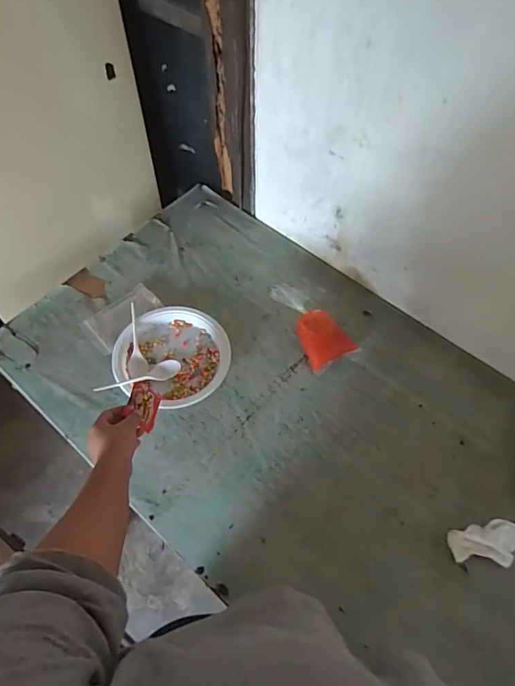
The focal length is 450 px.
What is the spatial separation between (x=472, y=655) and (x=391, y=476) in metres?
0.26

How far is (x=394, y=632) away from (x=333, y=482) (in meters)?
0.22

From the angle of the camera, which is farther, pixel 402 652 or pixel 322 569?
pixel 322 569

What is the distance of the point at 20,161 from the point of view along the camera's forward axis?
3.017 feet

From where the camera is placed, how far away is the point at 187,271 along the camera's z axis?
93.7cm

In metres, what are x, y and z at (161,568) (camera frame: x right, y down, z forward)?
(-0.298, 0.694, 1.291)

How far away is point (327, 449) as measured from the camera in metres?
0.74

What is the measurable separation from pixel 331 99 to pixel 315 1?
0.12 meters

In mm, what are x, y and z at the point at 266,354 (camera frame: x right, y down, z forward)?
(13, 27, 834)

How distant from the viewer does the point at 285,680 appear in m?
0.23

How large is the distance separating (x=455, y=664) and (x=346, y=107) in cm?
77.6

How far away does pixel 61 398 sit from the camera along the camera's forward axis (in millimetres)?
780

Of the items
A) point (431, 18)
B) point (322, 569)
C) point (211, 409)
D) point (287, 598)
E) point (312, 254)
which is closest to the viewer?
point (287, 598)

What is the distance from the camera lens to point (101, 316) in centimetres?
86.1

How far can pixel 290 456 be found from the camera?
72.3 cm

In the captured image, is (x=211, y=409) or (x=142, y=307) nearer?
(x=211, y=409)

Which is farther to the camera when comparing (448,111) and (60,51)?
(60,51)

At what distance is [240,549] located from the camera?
647 mm

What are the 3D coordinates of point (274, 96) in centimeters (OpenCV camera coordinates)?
(2.3, -39.0, 77.4)

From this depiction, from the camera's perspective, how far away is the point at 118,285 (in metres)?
0.91

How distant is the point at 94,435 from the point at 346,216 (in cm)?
56.3

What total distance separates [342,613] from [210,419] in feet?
1.17

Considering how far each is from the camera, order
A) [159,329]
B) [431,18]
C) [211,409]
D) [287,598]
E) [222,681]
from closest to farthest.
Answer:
[222,681] < [287,598] < [431,18] < [211,409] < [159,329]
